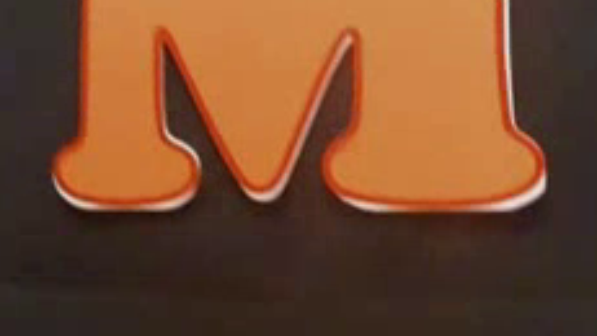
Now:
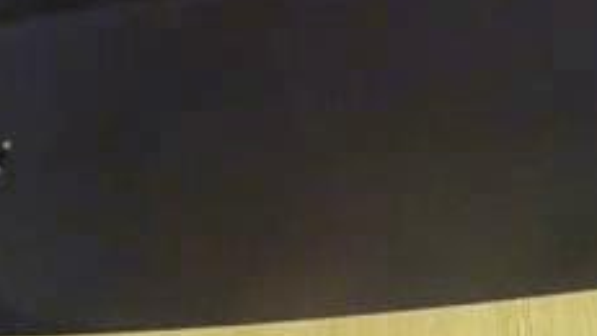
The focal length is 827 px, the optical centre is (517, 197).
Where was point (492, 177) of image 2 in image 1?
out of view
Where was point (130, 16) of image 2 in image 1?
[152, 304]
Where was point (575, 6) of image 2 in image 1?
out of view
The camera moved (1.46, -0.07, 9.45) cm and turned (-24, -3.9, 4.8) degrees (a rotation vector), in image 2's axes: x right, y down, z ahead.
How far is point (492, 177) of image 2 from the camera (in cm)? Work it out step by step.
In image 1: out of view, so can't triangulate
Estimated depth ≈ 56.3 cm
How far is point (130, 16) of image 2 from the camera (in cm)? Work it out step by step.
In image 1: (152, 304)
Lens distortion: too large to triangulate
Estimated depth ≈ 46.4 cm
